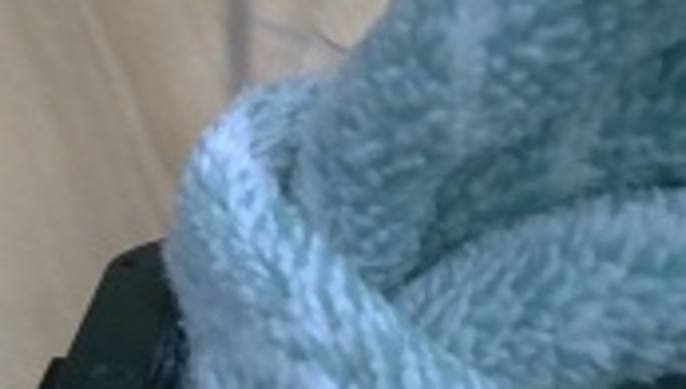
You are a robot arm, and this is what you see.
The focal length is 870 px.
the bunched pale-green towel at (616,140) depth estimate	6.5 centimeters
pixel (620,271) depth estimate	6.5 centimeters
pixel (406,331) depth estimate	7.0 centimeters
